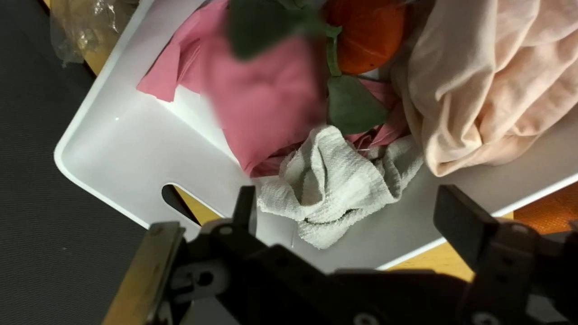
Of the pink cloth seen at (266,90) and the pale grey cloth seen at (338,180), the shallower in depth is the pale grey cloth.
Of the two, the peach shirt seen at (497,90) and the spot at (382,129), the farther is the spot at (382,129).
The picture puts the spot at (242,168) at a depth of 43.3 centimeters.
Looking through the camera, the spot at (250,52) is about 34.2 centimeters away.
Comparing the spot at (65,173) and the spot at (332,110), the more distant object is the spot at (332,110).
